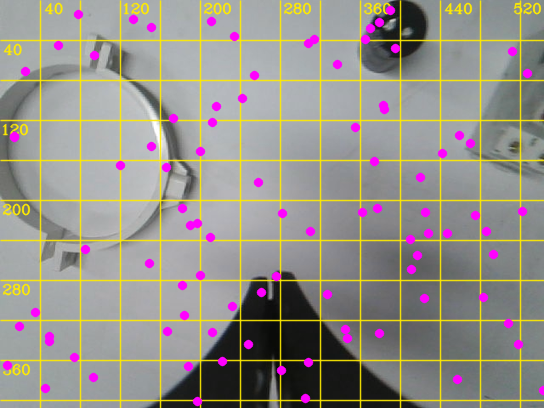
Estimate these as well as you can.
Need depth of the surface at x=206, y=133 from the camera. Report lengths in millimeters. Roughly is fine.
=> 286
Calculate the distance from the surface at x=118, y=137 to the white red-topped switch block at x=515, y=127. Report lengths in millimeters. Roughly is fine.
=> 246
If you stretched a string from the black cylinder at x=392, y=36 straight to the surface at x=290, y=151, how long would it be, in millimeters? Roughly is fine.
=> 94
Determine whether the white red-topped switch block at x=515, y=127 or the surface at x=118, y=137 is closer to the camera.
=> white red-topped switch block at x=515, y=127
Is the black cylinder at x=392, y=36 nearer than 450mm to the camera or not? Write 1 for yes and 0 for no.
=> 1
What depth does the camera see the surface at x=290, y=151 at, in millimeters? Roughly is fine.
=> 283
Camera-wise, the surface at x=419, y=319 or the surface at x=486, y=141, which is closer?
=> surface at x=486, y=141
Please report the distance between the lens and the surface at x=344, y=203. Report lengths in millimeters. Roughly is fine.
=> 285
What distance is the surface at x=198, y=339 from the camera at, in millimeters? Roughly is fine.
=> 298
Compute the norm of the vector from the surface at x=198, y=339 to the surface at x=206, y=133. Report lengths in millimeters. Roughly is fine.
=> 145
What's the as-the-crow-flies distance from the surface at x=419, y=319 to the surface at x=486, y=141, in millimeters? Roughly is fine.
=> 127
